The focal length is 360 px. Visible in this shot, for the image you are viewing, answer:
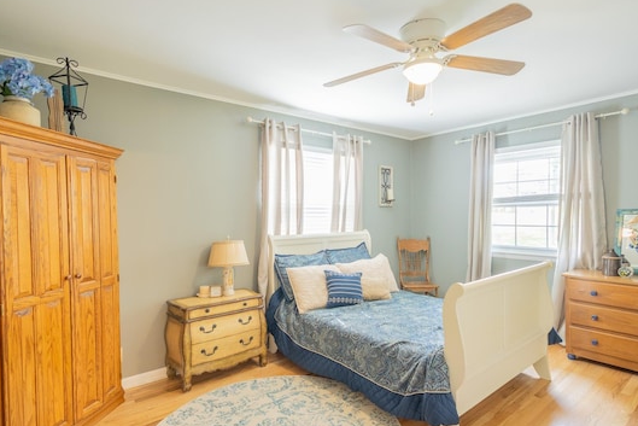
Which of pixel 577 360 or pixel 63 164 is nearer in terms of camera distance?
pixel 63 164

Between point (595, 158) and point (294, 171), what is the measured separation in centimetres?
300

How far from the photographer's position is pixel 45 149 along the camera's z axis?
211 cm

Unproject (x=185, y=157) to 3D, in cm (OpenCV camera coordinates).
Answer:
(-118, -49, 323)

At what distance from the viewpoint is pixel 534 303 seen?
275cm

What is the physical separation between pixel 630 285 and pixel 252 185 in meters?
3.46

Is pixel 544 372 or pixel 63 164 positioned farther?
pixel 544 372

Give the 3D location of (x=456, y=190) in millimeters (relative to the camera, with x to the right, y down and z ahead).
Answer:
(1803, -295, 4629)

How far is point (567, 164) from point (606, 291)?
1.32m

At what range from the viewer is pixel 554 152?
3.84m

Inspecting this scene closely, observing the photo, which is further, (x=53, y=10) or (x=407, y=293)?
(x=407, y=293)

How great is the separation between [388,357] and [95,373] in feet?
6.41

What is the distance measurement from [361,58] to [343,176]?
1853mm

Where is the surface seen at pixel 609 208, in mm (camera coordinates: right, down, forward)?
(2864, -45, 3425)

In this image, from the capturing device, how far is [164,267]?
3.10 m

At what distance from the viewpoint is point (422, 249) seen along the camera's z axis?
478cm

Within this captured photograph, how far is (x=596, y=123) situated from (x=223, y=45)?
3.52 m

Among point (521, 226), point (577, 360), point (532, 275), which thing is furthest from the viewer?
point (521, 226)

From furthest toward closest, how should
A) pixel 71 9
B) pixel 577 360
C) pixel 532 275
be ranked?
pixel 577 360
pixel 532 275
pixel 71 9

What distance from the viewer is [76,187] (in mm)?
2315

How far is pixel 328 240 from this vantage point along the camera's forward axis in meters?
3.99

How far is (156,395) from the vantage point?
2.79 meters

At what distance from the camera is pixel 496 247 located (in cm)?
429
